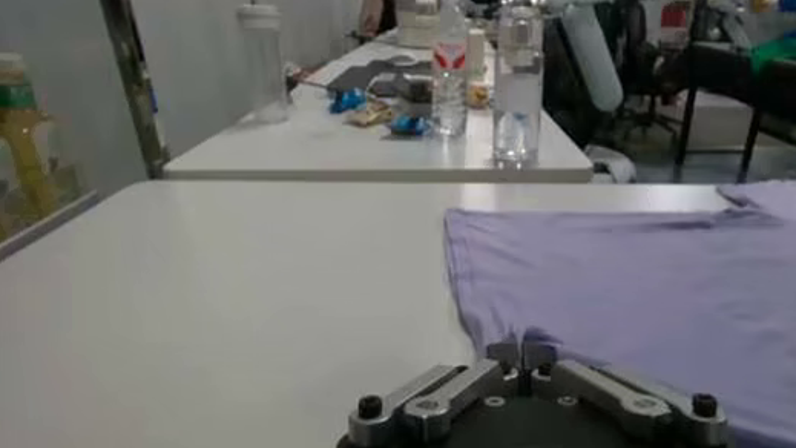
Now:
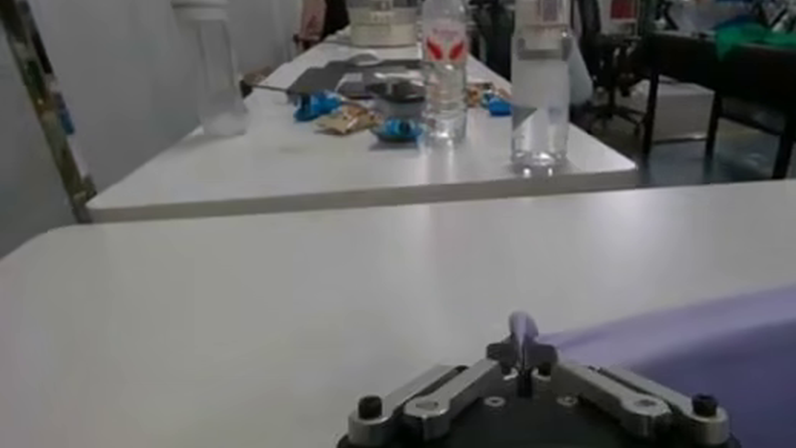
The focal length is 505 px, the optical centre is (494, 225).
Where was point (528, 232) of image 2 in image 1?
[480, 208]
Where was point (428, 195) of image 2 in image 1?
[422, 177]
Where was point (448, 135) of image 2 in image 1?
[450, 132]
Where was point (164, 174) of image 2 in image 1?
[221, 148]
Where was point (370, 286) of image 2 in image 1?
[351, 234]
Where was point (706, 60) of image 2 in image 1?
[742, 74]
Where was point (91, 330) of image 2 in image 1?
[163, 245]
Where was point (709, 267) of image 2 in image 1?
[605, 241]
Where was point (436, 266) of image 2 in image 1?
[402, 225]
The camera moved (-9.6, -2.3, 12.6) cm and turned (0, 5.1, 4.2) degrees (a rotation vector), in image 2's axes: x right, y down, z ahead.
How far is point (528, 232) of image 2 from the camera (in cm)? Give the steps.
Same point in image 1: (480, 208)
Lens distortion: small
Corrected for the turn = (480, 208) rotated by (0, -5.1, -4.2) degrees = (434, 211)
Parallax in x = 434 - 528 = -94 px
Pixels from centre = 434 - 494 = -60 px
Depth = (focal length * move right - pixels from centre * move ahead) / parallax = (505 * (-9.6) - (-60) * 12.6) / (-94) = (-4848 - (-756)) / (-94) = -4092 / (-94) = 43.5 cm
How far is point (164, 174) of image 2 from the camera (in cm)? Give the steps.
Same point in image 1: (221, 148)
Lens distortion: small
Corrected for the turn = (221, 148) rotated by (0, -5.1, -4.2) degrees = (155, 167)
Parallax in x = 155 - 164 = -9 px, too small to triangulate
Depth ~ 57.8 cm
